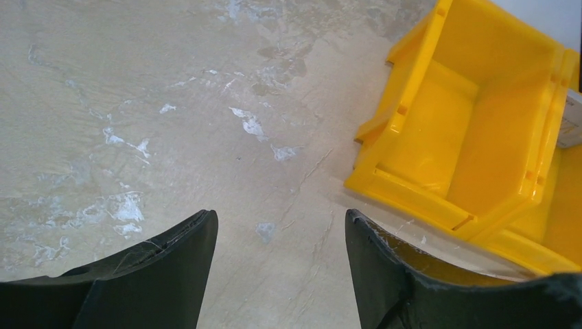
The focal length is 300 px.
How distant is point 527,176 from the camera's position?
0.22m

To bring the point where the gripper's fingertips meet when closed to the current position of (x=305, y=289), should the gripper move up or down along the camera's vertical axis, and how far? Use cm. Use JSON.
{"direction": "down", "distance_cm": 7.9}

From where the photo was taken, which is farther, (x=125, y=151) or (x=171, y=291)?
(x=125, y=151)

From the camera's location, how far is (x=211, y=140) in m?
0.25

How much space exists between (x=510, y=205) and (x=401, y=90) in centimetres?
12.3

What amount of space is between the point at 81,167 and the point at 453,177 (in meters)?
0.33

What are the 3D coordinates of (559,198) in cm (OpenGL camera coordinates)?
(27.9, -3.3, -30.7)

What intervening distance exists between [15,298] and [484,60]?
13.74 inches

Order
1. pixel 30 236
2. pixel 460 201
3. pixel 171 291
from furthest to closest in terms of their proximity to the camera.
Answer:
1. pixel 460 201
2. pixel 30 236
3. pixel 171 291

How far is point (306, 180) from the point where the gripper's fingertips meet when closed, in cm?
11.8

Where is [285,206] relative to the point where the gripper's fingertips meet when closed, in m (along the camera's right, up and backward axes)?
(-0.001, -0.009, -0.109)

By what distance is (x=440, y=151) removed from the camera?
29.5 cm

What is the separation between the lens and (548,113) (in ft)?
0.76

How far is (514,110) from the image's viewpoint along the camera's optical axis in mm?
253

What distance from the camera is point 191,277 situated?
110 mm

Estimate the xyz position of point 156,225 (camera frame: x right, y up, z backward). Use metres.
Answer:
(-0.111, -0.046, -0.235)

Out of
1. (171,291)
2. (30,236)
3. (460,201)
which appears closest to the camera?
(171,291)

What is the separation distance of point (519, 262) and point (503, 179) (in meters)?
0.09

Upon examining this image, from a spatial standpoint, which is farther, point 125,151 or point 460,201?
point 460,201

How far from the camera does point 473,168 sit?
0.888 ft

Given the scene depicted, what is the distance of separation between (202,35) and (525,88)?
0.29 meters

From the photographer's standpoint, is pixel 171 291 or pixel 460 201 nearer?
pixel 171 291

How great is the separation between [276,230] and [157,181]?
0.11 m

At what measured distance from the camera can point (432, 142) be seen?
0.29 meters

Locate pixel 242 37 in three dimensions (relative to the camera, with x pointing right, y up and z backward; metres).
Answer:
(-0.049, 0.120, -0.271)

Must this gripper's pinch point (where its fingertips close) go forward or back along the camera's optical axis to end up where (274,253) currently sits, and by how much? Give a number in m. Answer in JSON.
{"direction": "forward", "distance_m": 0.102}

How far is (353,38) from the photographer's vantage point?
0.29 metres
